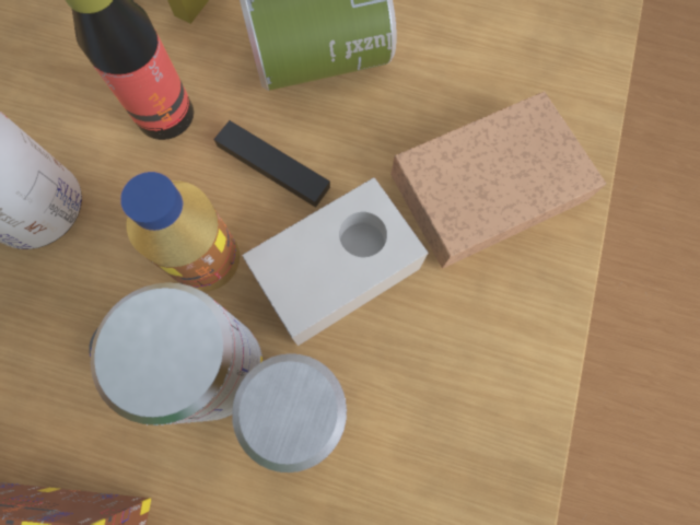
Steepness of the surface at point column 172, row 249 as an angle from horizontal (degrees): 60 deg
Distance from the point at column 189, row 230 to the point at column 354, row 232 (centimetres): 13 centimetres
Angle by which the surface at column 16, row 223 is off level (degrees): 90 deg
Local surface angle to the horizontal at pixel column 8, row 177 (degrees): 90 deg
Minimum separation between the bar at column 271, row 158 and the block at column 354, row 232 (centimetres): 2 centimetres
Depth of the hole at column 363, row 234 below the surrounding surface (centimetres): 2 centimetres
